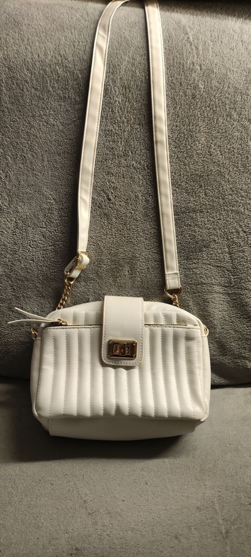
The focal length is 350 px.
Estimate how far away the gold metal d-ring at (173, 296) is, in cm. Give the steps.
Edge pixels: (178, 289), (178, 307)
True span ≈ 2.5 cm
Span in pixels = 307 − 289 = 18 px
Distance from the camera = focal length × true span / span in pixels = 350 × 2.5 / 18 = 48.6 cm
